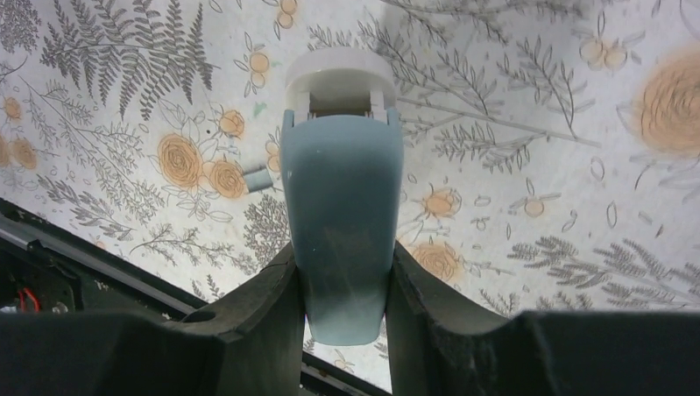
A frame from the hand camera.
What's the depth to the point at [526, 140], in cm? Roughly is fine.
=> 19 cm
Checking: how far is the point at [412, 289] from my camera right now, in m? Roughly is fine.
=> 0.09 m
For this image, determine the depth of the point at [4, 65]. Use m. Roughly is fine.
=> 0.30 m
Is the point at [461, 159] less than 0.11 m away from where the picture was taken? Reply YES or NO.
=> NO
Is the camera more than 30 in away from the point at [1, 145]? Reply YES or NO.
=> NO
